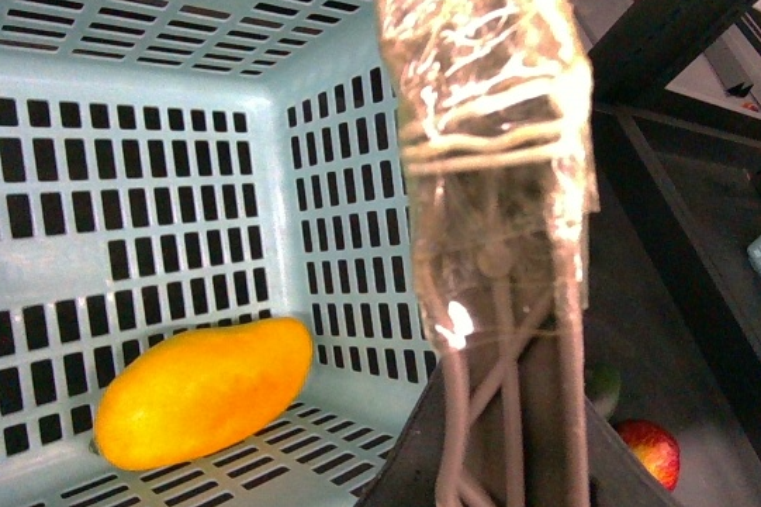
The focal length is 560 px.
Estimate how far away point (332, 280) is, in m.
0.33
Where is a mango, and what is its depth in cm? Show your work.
Position in the image: (201, 393)
Opposite edges: (181, 332), (220, 451)
Span in pixels = √((220 - 181)² + (451 - 332)²) = 125 px
Actual span ≈ 6.0 cm
Depth = focal length · actual span / span in pixels = 560 · 6.0 / 125 = 26.9 cm
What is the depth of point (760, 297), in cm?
108.1
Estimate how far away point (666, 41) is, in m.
0.97
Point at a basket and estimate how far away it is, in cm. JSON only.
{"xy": [128, 172], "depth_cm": 29.6}
